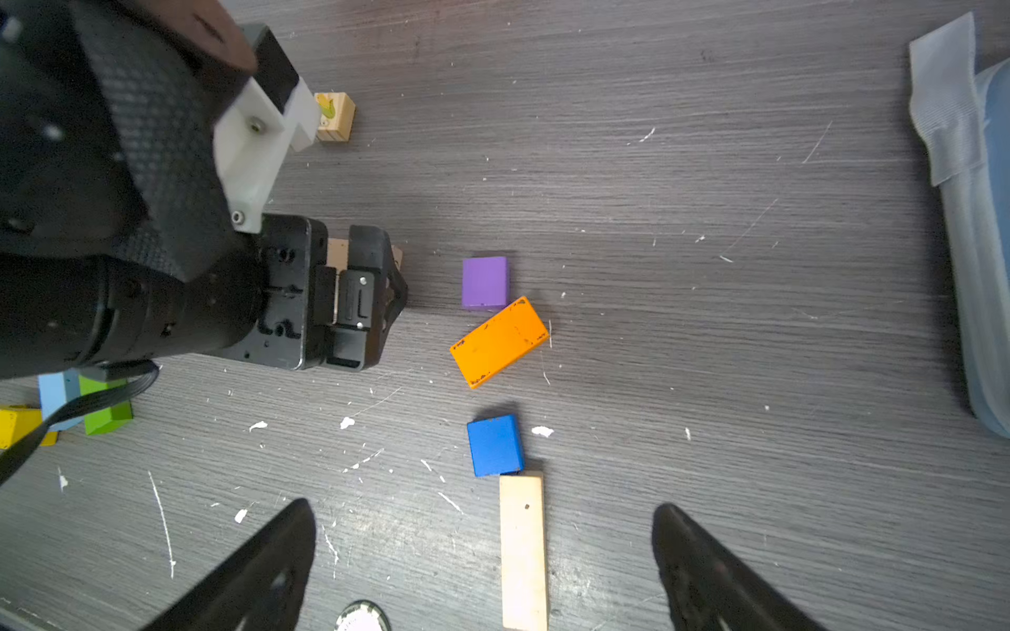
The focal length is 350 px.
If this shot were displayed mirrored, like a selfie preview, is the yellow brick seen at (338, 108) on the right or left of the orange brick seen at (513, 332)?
right
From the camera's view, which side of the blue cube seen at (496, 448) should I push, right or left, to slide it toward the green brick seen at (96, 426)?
right
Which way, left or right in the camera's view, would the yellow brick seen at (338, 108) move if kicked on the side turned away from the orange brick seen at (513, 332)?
right
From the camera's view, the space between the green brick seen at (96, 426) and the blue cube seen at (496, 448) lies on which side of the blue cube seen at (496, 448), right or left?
left
